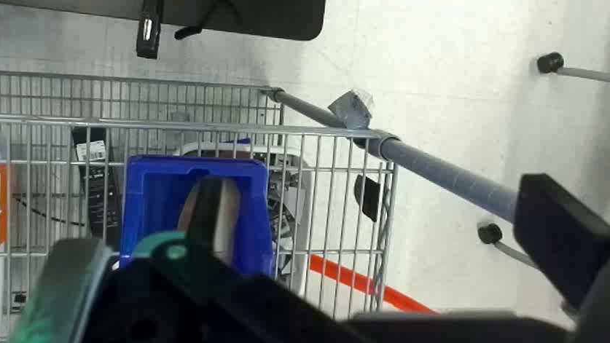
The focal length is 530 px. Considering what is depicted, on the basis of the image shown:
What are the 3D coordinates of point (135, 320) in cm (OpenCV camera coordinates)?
(-3.6, 3.2, 11.4)

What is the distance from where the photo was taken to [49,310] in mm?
91

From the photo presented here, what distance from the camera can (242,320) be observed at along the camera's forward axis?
0.287ft

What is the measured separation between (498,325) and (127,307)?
0.072 metres

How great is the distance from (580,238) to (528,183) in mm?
29

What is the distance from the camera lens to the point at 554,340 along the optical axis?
9.5cm

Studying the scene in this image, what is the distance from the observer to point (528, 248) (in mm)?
157

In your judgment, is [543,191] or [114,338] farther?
[543,191]

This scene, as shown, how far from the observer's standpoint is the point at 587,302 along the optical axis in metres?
0.096

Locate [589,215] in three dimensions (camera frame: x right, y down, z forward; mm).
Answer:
(70, 11, 136)

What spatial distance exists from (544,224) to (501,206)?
0.307 metres

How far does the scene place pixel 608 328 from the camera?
0.290 ft

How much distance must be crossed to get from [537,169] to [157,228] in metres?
1.462

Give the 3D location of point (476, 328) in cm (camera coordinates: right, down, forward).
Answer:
(3.0, 2.7, 9.6)

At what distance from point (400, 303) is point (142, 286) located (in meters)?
1.610

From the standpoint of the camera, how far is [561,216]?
0.140 m

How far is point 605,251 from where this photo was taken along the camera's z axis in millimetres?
128

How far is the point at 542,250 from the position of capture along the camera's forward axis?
5.90 inches

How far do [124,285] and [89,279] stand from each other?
0.011 meters
